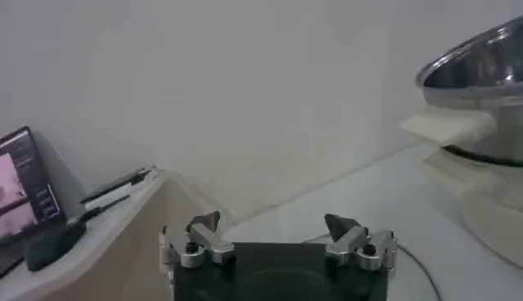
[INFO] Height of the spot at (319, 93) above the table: 0.211 metres
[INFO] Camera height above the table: 0.319 metres
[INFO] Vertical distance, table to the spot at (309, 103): 0.201 metres
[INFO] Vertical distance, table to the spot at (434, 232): 0.000 metres
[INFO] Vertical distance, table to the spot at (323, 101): 0.190 metres
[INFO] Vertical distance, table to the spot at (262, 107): 0.242 metres
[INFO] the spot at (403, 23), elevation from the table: 0.261 metres
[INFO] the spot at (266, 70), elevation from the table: 0.310 metres
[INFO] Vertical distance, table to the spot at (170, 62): 0.425 metres
